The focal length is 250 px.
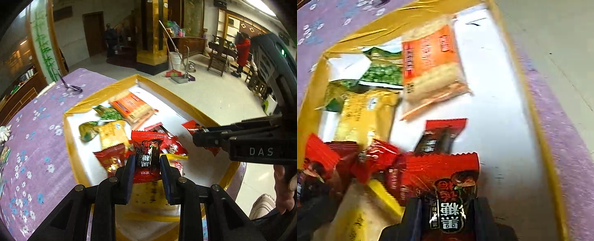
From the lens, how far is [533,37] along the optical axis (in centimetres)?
131.6

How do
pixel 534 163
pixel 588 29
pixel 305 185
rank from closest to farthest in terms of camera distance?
pixel 305 185 → pixel 534 163 → pixel 588 29

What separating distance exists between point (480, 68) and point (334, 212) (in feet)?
0.570

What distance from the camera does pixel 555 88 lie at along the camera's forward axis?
110.6cm

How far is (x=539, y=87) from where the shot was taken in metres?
0.207

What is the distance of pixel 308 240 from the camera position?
0.113 metres

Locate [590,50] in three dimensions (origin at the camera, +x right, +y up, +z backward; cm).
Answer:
(75.3, 37.9, -113.8)

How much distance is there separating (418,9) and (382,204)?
0.224 m

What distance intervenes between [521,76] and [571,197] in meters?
0.091

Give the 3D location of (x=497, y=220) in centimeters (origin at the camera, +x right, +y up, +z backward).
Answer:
(3.5, -6.6, -15.6)

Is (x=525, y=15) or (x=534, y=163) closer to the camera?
(x=534, y=163)

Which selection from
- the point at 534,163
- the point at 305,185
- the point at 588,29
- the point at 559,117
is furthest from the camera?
the point at 588,29

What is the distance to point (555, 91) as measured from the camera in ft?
3.601

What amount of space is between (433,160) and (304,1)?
53.47 inches

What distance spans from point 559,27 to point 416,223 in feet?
4.866

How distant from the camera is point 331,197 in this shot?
0.440 ft

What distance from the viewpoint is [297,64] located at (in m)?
0.436

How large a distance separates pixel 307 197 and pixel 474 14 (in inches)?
10.00

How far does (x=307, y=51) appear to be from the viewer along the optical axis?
0.447 m

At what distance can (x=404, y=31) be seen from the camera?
0.301m

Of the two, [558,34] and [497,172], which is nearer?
[497,172]

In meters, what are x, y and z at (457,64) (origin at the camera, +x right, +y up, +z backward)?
(0.010, 0.049, -0.221)

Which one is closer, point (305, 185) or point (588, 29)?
point (305, 185)
